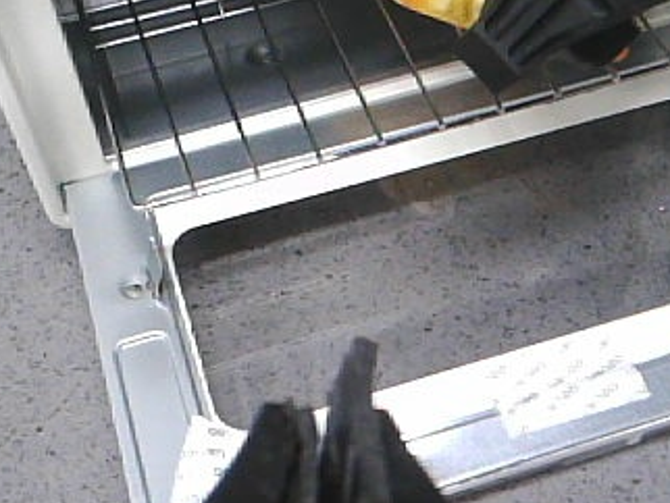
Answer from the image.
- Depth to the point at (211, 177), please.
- 0.395 m or so.
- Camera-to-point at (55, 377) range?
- The point at (55, 377) sits about 0.392 m away.
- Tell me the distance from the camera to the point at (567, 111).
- Roughly 0.412 m from the viewpoint.
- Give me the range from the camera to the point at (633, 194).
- The point at (633, 194) sits about 0.433 m away.
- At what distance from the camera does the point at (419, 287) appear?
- 0.409 m or so.
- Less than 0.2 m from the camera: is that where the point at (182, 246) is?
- No.
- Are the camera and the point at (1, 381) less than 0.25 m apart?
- No.
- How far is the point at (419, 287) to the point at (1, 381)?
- They're about 0.167 m apart.
